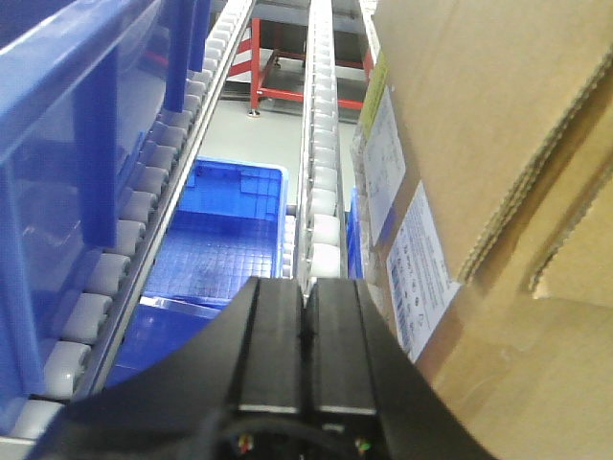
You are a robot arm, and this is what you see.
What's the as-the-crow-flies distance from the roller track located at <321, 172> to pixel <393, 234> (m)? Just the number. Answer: 0.171
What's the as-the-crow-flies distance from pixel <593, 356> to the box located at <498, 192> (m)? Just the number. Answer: 0.080
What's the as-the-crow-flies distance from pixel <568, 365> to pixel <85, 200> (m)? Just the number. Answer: 0.250
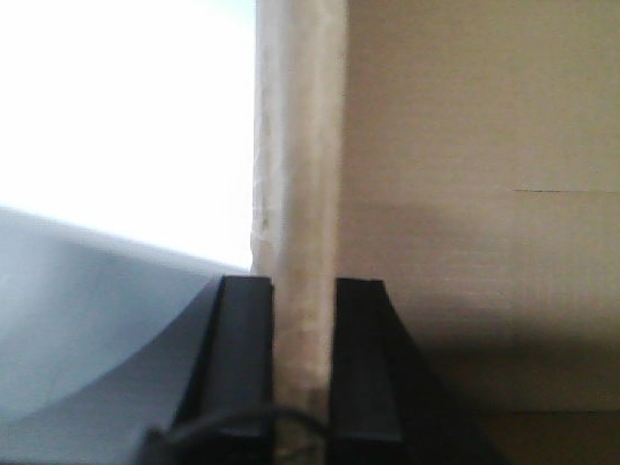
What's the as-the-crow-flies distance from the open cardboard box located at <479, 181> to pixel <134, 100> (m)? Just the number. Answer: 0.253
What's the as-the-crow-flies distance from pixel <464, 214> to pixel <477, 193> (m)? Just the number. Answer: 0.014
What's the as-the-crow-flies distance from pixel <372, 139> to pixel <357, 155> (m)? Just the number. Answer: 0.012
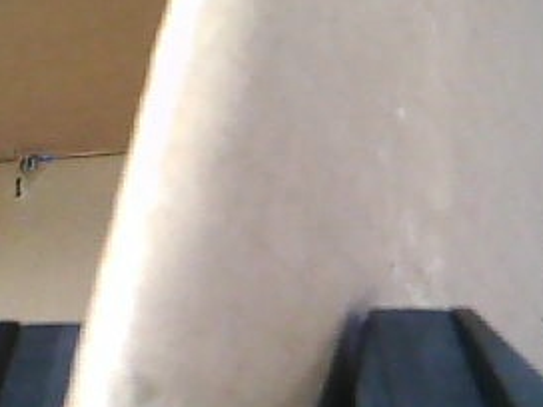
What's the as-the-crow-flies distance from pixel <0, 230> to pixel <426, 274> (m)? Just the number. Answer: 0.291
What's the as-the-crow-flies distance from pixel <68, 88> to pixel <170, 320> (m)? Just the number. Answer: 0.274
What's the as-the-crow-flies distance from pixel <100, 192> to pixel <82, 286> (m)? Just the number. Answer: 0.038
